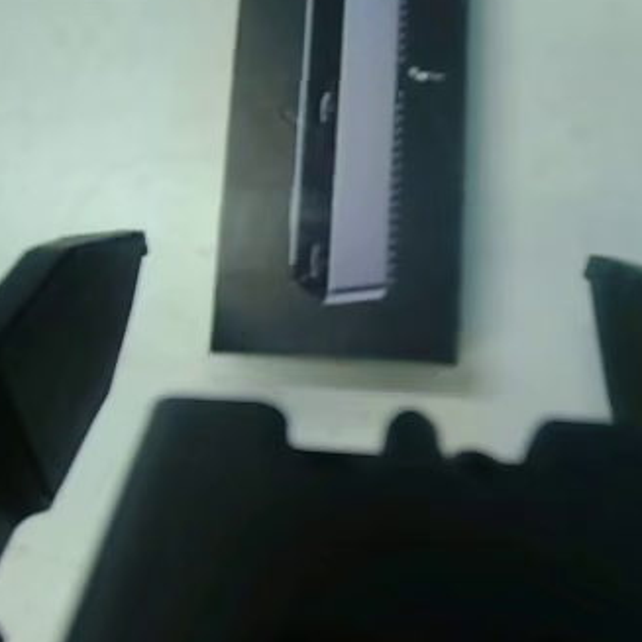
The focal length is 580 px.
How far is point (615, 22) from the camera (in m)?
0.158
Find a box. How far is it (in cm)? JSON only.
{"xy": [344, 167], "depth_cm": 12.6}
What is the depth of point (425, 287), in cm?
12.3
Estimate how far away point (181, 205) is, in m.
0.154
